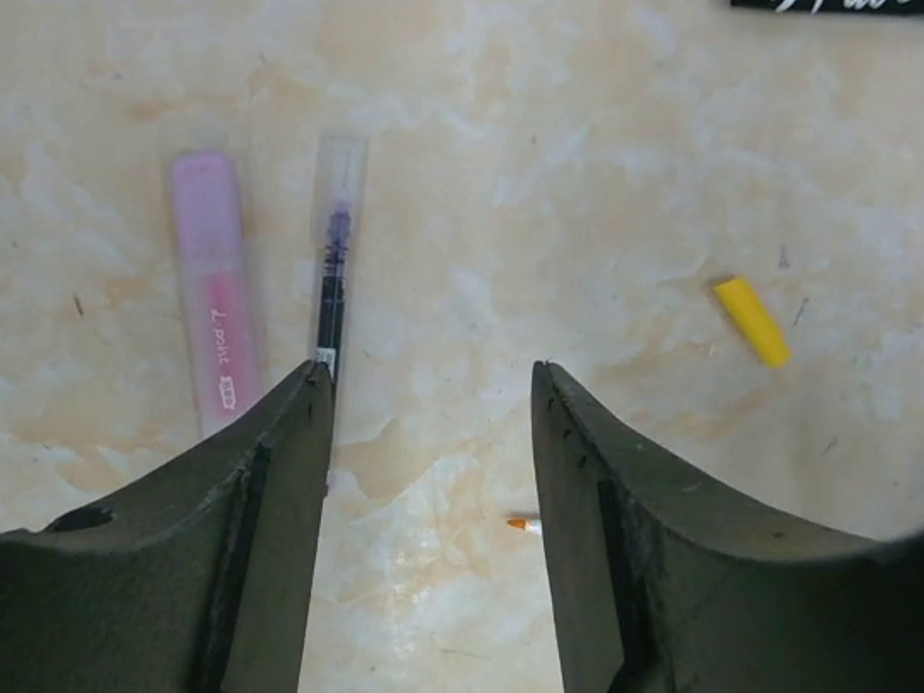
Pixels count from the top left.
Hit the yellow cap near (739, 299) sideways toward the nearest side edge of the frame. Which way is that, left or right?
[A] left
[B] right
[B]
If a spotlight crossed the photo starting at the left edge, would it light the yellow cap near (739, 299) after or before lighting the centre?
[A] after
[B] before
[A]
